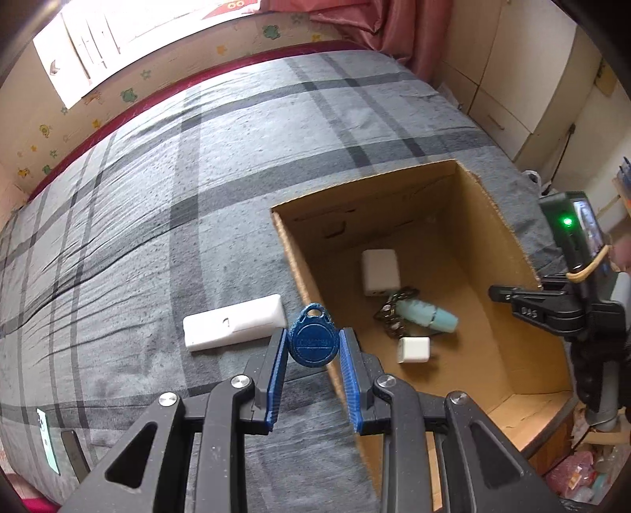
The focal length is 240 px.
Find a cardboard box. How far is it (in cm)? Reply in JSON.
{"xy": [483, 263], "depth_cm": 24.0}
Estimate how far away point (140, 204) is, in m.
0.38
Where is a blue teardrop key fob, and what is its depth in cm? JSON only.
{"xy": [312, 339], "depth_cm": 11.8}
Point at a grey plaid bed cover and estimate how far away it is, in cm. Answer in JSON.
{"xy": [165, 205], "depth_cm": 36.5}
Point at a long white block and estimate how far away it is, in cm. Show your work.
Location: (235, 321)
Opposite edges: (229, 305), (238, 342)
Apparent size = sqrt((238 - 229)**2 + (342 - 305)**2) = 38 px
True size ~ 4.5 cm
Depth = focal length * true size / apparent size = 240 * 4.5 / 38 = 28.4 cm
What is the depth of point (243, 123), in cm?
43.6
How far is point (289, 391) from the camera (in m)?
0.25
